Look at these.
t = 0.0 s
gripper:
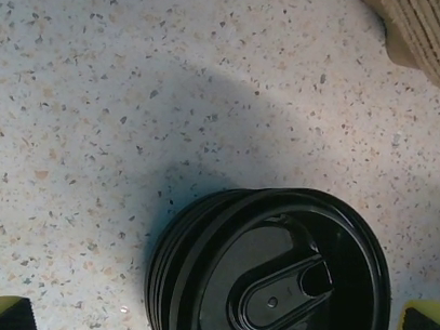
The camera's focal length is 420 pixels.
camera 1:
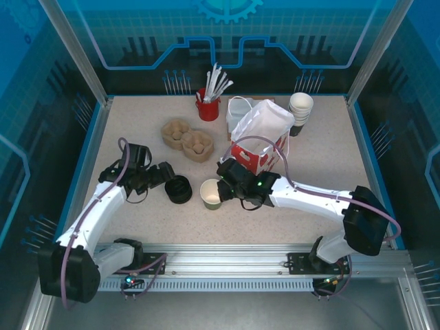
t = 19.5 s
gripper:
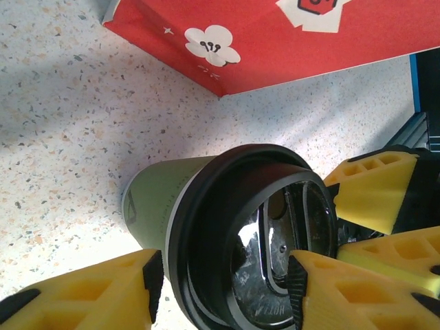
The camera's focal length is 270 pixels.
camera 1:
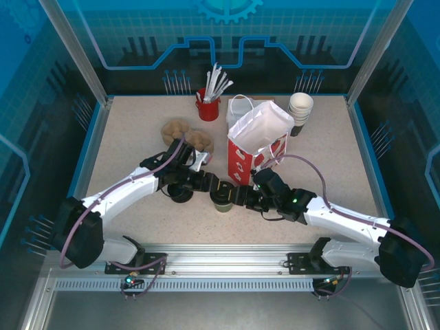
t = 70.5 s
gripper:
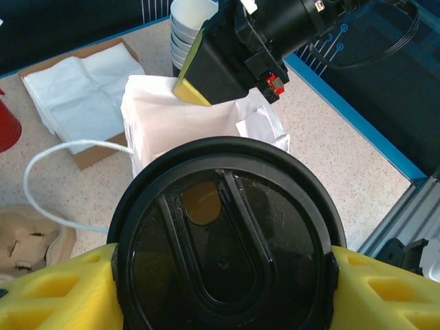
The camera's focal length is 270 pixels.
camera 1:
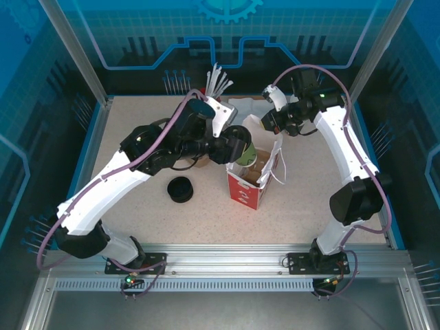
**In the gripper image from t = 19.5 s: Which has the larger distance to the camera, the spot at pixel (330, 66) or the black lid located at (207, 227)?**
the spot at pixel (330, 66)

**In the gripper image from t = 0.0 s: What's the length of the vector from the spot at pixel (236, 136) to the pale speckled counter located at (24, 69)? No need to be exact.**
10 centimetres

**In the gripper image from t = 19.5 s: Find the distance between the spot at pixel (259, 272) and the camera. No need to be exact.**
11 centimetres

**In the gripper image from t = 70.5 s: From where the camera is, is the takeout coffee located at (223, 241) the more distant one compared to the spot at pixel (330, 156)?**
no

